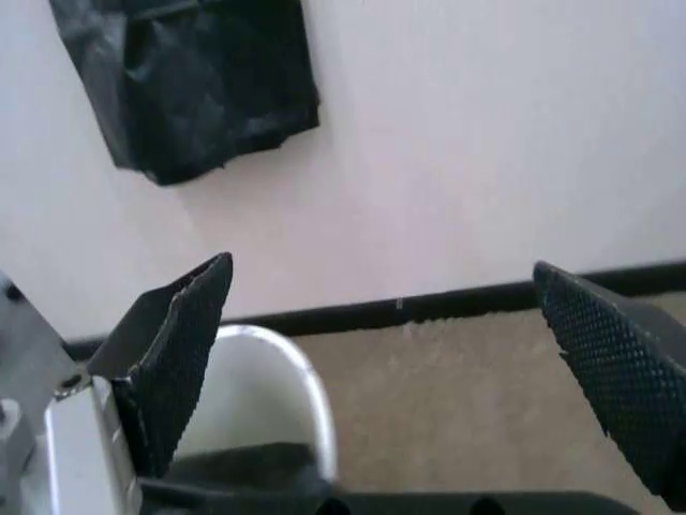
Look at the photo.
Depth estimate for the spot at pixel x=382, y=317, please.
Looks like 27.1 inches.

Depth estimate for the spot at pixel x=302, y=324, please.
Looks like 28.4 inches.

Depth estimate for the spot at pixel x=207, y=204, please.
Looks like 22.9 inches.

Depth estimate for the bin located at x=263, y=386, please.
Looks like 16.4 inches.

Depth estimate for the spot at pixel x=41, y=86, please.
Looks like 19.3 inches.

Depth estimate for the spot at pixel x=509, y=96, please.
Looks like 17.7 inches.

